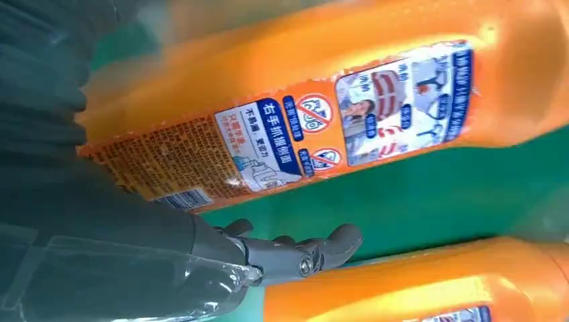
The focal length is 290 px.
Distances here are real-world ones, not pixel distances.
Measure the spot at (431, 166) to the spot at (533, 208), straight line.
~8.9 centimetres
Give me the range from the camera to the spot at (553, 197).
~19.6 centimetres
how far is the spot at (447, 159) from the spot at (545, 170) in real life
~6.5 centimetres
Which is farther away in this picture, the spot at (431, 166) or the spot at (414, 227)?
The spot at (414, 227)
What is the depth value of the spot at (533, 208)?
~20.3 centimetres
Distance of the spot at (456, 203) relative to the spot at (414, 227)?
~3.4 centimetres
